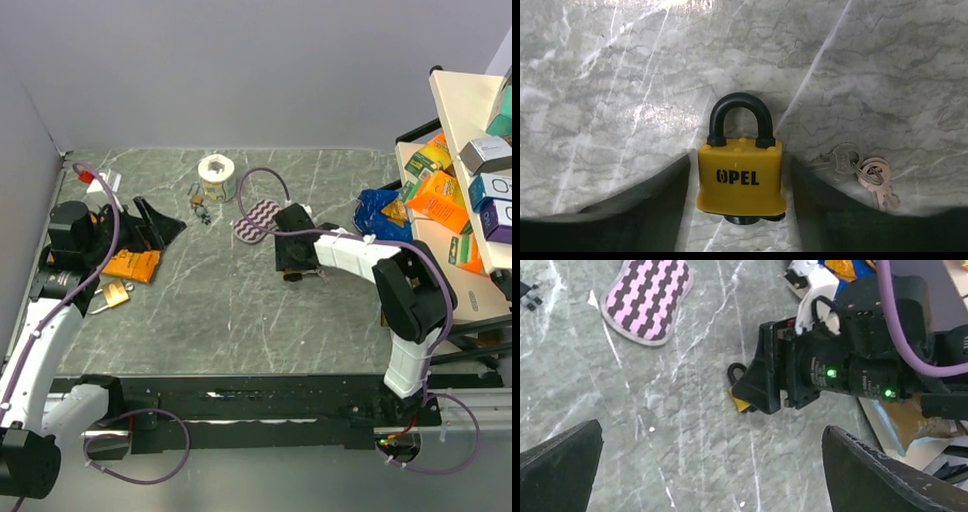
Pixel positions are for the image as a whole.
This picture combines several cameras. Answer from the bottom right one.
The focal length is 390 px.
1. Is the padlock at column 740, row 403 left or right of the gripper, and by how much? Tell me briefly.
About 2.1 cm to the right.
2. Determine the axial distance between the fingertips and the padlock at column 740, row 403. Tell me briefly.
22.1 cm from the fingertips.
